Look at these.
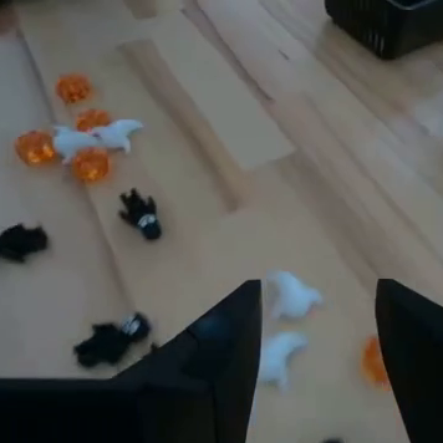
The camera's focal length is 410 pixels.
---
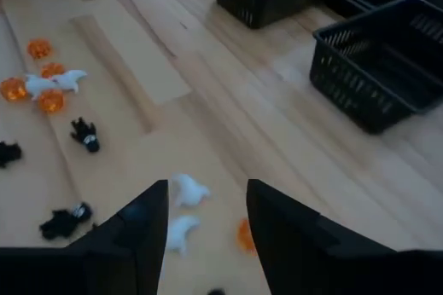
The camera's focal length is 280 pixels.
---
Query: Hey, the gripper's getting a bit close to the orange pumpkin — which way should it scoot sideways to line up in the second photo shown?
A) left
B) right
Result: A
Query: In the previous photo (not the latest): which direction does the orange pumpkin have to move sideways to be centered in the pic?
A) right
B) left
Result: A
